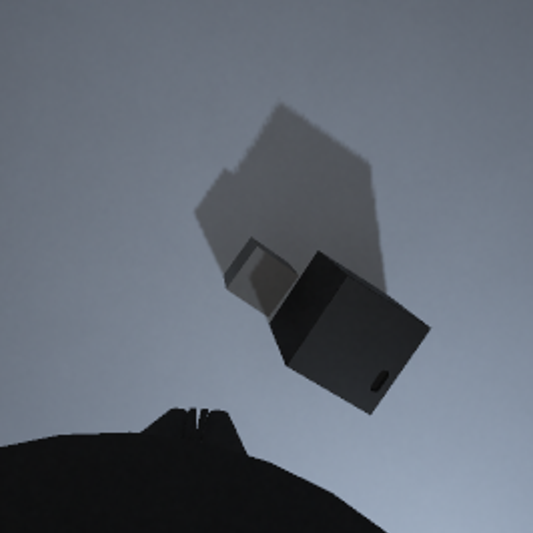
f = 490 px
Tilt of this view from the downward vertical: 16 degrees
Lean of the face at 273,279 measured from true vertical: 90 degrees
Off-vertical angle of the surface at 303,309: 0 degrees
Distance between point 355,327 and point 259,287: 0.07 metres
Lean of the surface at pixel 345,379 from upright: 90 degrees
